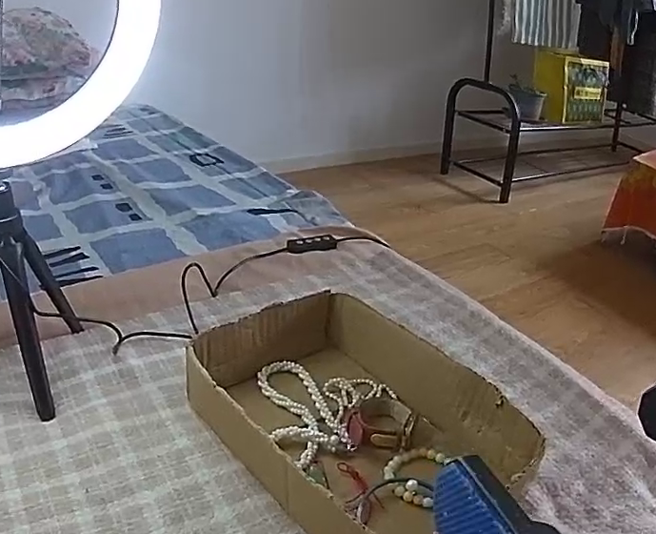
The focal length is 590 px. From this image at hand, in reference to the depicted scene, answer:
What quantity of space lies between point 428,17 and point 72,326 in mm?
2034

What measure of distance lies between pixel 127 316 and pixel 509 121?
1.81 meters

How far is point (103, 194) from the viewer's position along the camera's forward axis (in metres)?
0.97

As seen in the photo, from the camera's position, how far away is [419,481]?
1.344 ft

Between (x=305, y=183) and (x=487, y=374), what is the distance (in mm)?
1509

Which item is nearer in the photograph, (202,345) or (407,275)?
(202,345)

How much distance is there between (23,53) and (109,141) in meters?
0.34

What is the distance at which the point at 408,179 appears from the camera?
2136 millimetres

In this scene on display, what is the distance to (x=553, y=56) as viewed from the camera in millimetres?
2121

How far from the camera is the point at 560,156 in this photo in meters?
2.60

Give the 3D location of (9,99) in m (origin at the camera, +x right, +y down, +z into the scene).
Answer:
(-0.616, -0.345, 1.013)

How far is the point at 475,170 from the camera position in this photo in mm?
2264

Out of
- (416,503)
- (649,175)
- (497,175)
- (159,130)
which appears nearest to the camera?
(416,503)

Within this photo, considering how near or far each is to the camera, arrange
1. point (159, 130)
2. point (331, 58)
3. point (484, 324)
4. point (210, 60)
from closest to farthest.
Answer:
point (484, 324) → point (159, 130) → point (210, 60) → point (331, 58)

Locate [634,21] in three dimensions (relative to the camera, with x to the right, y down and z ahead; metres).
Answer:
(1.286, -0.957, 1.986)

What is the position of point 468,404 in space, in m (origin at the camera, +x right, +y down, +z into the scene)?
(0.119, 0.109, 0.464)

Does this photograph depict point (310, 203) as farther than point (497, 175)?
No

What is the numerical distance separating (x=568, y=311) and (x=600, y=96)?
134.2cm

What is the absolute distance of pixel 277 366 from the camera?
20.77 inches

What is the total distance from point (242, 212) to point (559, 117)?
5.689ft

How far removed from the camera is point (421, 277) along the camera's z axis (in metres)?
0.72

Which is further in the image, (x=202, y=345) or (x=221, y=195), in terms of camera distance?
(x=221, y=195)

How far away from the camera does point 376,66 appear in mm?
2123
